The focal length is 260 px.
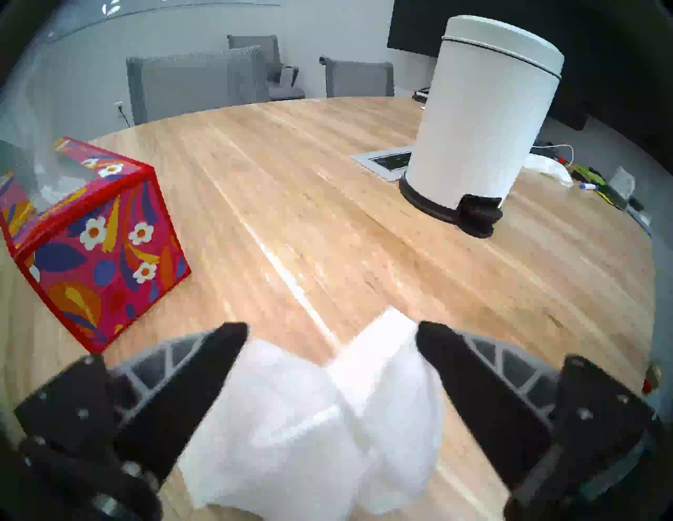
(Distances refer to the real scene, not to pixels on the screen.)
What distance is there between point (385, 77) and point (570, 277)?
1238mm

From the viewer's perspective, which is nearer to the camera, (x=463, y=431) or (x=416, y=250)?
(x=463, y=431)

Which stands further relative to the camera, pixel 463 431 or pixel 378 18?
pixel 378 18

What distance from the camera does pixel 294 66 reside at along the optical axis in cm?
204.4

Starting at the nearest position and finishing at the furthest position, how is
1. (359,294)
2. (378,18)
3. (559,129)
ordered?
(359,294), (559,129), (378,18)

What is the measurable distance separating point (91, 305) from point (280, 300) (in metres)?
0.157

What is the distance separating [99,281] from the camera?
16.5 centimetres

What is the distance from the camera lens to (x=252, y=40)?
1863 mm

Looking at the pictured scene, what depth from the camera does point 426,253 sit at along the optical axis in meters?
0.326

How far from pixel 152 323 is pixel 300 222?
0.208 meters

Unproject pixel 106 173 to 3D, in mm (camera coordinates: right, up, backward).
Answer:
(-175, 66, -165)

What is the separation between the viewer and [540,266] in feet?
1.092

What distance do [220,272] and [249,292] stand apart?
0.043 m

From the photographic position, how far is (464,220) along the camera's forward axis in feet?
1.204

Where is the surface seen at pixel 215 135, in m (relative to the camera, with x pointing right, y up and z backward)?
(-0.270, 0.278, -0.541)

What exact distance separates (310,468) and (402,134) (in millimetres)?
751

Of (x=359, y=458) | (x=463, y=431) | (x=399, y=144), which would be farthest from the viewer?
(x=399, y=144)

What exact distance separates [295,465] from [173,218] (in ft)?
1.040

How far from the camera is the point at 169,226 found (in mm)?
214

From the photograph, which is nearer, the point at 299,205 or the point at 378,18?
the point at 299,205

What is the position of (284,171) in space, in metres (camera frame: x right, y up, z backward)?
(-0.089, 0.156, -0.445)

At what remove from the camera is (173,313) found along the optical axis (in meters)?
0.223

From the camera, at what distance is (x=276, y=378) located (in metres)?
0.188
